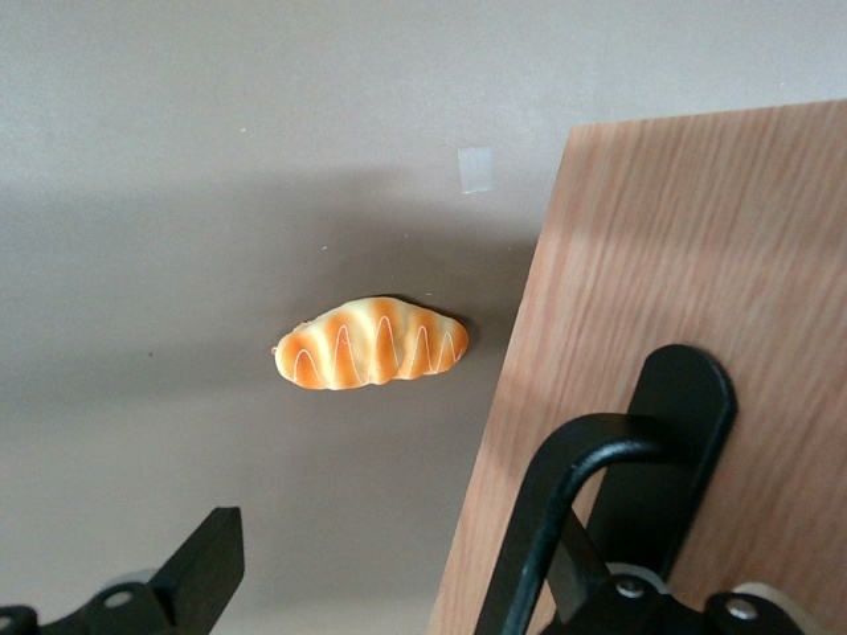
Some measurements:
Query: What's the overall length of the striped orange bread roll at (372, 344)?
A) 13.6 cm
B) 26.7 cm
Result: A
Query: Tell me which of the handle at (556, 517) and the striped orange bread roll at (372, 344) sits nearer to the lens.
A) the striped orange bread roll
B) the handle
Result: B
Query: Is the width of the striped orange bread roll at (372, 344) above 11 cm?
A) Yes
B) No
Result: B
